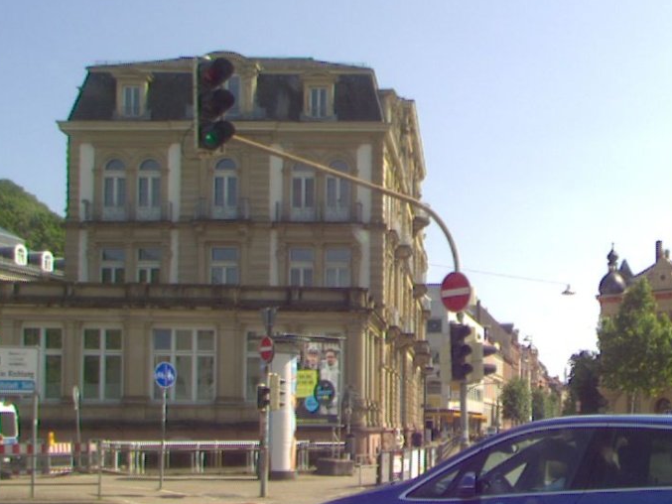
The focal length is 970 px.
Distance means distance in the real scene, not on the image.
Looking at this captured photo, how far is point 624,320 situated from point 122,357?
4777 centimetres

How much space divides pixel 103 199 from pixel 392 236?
13.9 metres

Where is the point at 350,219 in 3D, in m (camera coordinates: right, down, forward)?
(0.83, -1.40, 47.43)

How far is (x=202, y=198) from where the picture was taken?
1898 inches

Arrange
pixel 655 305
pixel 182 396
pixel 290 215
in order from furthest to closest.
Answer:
pixel 655 305, pixel 290 215, pixel 182 396

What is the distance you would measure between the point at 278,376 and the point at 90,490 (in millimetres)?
5034

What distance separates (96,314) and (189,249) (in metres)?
7.93

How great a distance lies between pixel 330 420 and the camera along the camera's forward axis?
109 feet

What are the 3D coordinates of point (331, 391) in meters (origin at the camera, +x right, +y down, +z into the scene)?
(-0.16, 4.58, 33.27)

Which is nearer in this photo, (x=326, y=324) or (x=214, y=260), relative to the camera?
(x=326, y=324)

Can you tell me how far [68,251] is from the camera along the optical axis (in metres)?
48.9

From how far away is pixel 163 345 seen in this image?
4740cm

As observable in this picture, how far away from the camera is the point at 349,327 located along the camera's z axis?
40735mm

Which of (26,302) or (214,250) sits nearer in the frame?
(26,302)

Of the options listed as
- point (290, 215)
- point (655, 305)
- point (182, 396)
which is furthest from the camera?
point (655, 305)

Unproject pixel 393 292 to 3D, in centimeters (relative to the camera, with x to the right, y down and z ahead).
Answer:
(309, 204, 5140)

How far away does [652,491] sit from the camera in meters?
5.70

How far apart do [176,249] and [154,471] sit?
18506mm

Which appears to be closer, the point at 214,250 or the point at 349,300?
the point at 349,300

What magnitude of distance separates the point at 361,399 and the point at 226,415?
5.51m

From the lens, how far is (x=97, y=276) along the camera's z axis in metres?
48.5

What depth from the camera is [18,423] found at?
34.8 m

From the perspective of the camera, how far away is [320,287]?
135ft
